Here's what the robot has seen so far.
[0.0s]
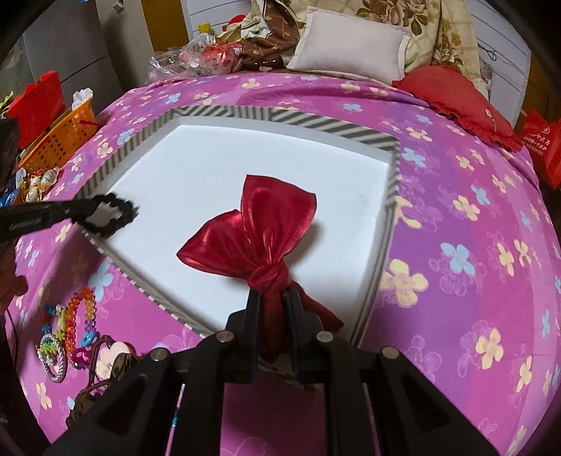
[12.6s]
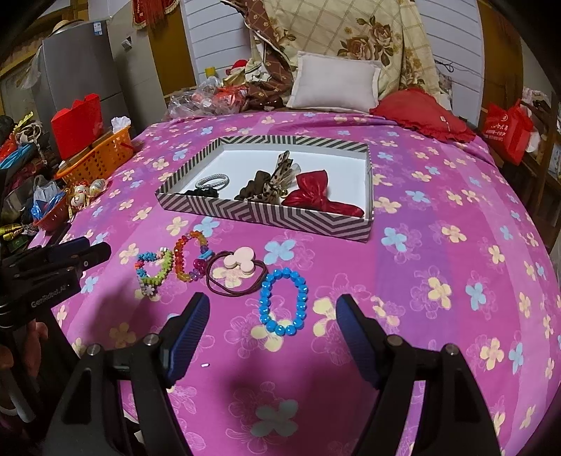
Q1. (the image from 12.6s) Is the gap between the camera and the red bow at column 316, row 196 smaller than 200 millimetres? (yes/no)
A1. No

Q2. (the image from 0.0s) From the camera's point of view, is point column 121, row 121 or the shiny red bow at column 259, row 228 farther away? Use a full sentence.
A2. From the camera's viewpoint, the farther of the shiny red bow at column 259, row 228 and point column 121, row 121 is point column 121, row 121.

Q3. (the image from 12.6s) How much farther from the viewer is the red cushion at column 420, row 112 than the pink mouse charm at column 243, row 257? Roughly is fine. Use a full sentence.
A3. Taking the pink mouse charm at column 243, row 257 as the reference, the red cushion at column 420, row 112 is farther away by 255 millimetres.

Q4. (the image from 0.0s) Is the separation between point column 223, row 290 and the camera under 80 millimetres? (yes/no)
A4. No

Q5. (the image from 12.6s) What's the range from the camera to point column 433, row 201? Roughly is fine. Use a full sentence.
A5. Relative to the camera, point column 433, row 201 sits at a depth of 274 millimetres.

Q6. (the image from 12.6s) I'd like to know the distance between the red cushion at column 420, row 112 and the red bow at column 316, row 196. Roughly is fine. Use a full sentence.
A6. The red bow at column 316, row 196 lies at a distance from the red cushion at column 420, row 112 of about 623 millimetres.

